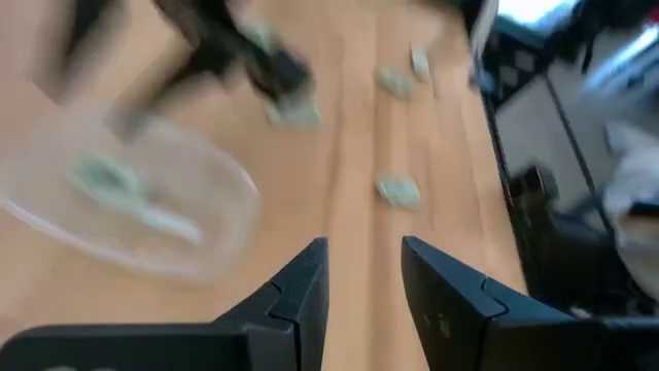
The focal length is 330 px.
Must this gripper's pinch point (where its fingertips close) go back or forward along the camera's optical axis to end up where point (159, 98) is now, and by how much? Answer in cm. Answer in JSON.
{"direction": "forward", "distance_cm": 8.4}

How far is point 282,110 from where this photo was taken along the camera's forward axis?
0.359 metres

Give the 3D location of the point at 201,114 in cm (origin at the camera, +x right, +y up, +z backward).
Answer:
(-12.6, 7.1, -31.9)

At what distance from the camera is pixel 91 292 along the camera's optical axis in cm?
21.8

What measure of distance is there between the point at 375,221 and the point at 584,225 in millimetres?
269

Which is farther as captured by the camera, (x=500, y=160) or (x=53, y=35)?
(x=500, y=160)

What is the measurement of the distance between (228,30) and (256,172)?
0.140m

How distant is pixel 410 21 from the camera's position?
22.34 inches

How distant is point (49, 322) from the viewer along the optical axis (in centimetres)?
20.3

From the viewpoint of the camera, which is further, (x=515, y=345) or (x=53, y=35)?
(x=53, y=35)

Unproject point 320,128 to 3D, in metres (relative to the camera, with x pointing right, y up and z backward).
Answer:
(-0.013, 0.066, -0.366)

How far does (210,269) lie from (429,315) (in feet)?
0.679

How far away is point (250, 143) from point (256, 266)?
0.121 meters

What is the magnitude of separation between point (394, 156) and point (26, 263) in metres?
0.332

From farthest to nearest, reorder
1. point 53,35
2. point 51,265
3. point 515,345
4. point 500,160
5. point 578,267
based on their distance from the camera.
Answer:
point 500,160
point 578,267
point 53,35
point 51,265
point 515,345

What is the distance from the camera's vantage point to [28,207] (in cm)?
22.9

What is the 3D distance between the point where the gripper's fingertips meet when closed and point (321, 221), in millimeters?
200

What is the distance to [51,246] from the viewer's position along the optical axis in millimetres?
222

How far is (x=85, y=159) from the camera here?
0.258 metres

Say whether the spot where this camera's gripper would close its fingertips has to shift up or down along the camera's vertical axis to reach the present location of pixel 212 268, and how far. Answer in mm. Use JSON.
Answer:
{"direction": "down", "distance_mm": 41}

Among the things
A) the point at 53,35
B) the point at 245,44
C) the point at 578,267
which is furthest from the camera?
the point at 578,267

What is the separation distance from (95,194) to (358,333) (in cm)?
23.0

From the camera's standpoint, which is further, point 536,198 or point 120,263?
point 536,198

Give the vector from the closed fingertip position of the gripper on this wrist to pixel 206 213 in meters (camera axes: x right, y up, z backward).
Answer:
(-0.113, -0.001, -0.163)

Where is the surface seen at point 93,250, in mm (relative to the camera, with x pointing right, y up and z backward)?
(-166, -43, -229)

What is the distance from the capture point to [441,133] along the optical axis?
44.1 cm

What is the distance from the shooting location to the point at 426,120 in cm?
44.4
